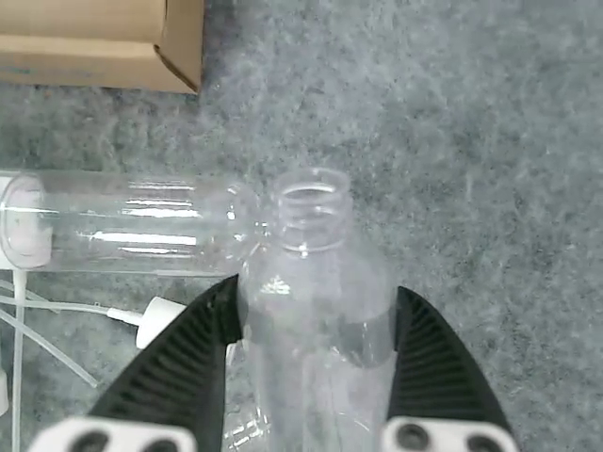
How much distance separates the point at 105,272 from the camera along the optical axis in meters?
0.202

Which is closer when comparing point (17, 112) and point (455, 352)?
point (455, 352)

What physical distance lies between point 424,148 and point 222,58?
103mm

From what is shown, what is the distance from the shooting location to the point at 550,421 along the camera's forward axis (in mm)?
207

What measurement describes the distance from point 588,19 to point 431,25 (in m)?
0.075

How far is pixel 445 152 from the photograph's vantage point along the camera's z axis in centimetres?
20.0

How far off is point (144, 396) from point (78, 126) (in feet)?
0.520

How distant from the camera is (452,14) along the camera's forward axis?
0.650ft

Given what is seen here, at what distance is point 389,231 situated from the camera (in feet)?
0.661

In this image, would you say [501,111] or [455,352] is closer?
[455,352]

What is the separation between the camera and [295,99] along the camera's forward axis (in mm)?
199

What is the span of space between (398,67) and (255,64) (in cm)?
6.6

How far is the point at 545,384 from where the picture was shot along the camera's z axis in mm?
206

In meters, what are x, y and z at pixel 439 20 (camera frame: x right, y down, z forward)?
(0.060, -0.096, 0.198)

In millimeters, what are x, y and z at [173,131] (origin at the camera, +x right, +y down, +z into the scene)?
(-64, -44, 199)

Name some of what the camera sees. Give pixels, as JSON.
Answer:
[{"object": "capless bottle", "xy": [313, 239]}]

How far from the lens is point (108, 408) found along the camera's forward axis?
8.0 cm
